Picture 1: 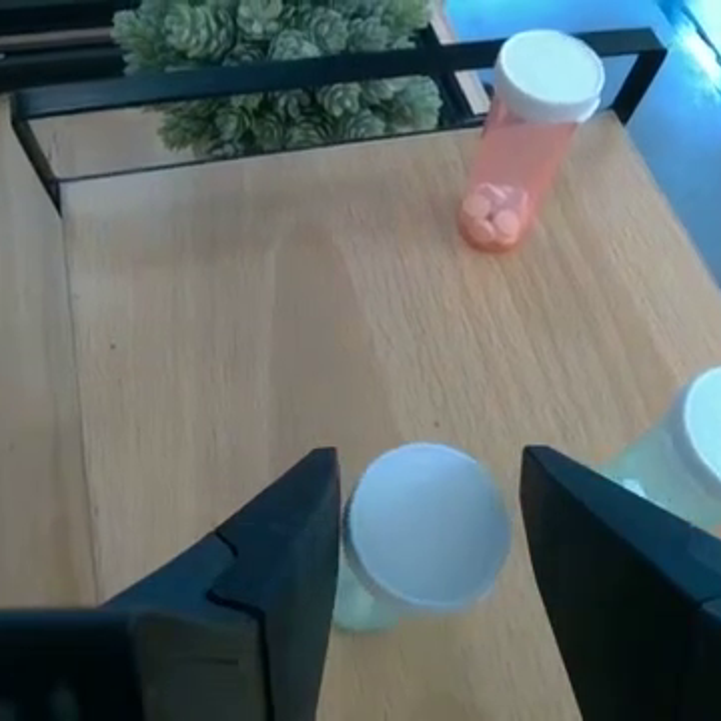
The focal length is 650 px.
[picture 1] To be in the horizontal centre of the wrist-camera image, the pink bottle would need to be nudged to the left.
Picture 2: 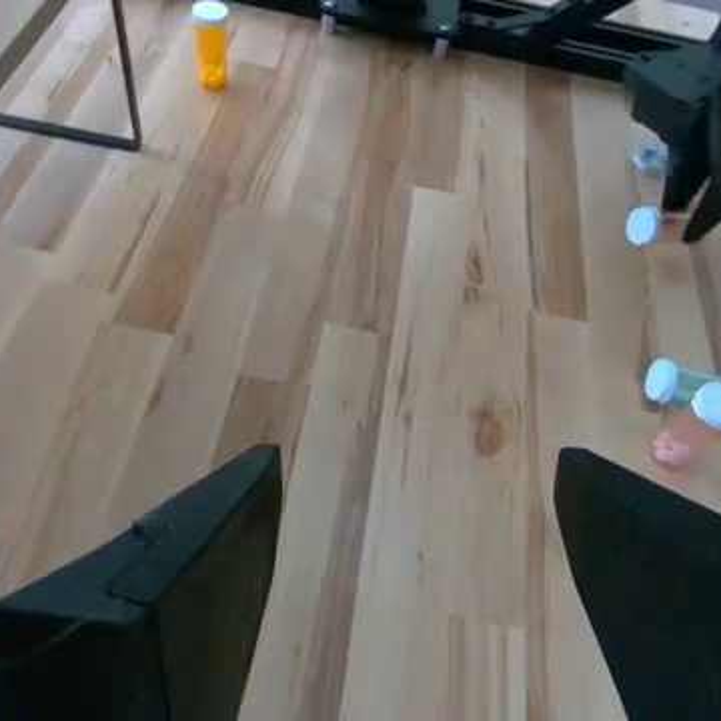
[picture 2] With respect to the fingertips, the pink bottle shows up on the right side of the frame.
